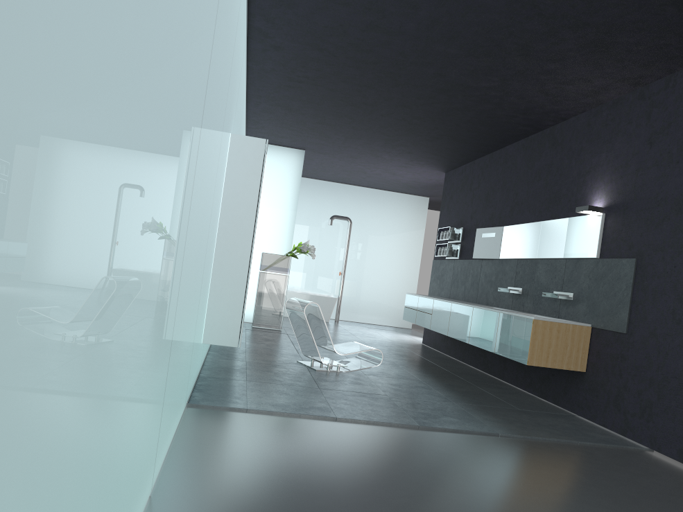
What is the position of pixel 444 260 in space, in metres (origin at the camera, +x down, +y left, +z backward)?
(0.10, -2.12, -12.71)

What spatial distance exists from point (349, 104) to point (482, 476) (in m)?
6.26

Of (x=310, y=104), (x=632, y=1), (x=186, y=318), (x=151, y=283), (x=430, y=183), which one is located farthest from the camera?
(x=430, y=183)

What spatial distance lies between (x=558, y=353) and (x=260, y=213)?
7502 millimetres

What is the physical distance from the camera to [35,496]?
1.12 m

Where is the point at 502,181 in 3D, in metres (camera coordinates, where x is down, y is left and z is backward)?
(-1.26, -2.71, -10.36)

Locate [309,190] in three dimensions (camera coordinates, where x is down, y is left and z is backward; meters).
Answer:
(-1.79, 0.87, -16.95)

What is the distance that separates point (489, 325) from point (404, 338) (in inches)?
240

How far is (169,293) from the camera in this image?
283 centimetres

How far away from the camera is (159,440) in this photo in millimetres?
3307

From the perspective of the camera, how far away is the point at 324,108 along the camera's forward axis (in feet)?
31.5

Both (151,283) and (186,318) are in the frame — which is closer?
(151,283)

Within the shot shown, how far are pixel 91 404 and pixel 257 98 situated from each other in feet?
28.1

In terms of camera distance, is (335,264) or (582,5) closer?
(582,5)

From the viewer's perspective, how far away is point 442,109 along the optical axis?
8.77m

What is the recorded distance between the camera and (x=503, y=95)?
308 inches

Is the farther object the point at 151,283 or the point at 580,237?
the point at 580,237

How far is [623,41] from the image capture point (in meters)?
5.79

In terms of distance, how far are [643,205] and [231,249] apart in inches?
173

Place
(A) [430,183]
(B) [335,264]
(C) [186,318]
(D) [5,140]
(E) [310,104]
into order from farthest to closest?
(B) [335,264] > (A) [430,183] > (E) [310,104] > (C) [186,318] > (D) [5,140]

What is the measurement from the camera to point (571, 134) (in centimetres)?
828

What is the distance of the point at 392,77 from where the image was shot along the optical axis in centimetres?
773

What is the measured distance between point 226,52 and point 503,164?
7.06 m
